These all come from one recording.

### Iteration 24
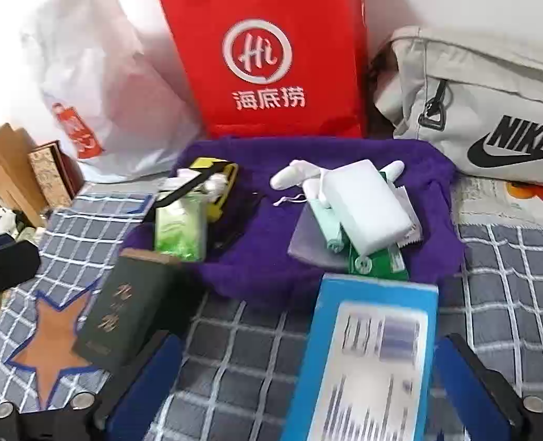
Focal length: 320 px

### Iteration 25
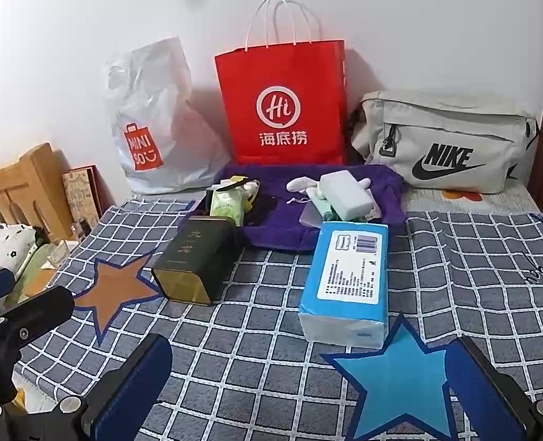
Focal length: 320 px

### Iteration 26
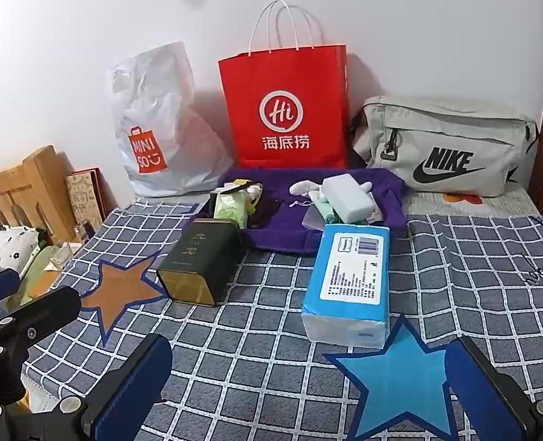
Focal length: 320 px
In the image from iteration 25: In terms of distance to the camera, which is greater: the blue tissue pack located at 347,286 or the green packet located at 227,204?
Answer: green packet
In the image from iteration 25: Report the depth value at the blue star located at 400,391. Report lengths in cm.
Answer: 26.7
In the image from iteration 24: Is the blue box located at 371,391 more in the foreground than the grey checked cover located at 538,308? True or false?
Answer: True.
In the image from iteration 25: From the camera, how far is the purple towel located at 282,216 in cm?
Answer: 54.1
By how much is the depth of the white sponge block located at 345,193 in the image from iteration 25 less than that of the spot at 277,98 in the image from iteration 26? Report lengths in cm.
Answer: 10.6
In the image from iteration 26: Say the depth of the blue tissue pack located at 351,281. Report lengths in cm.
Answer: 34.0
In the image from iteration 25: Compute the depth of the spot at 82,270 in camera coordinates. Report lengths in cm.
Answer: 51.1
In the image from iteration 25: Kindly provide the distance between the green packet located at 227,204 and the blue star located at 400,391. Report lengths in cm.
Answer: 37.3
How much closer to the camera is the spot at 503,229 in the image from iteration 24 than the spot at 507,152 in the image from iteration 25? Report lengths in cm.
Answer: 19.4
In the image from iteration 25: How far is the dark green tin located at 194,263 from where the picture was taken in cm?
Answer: 39.1
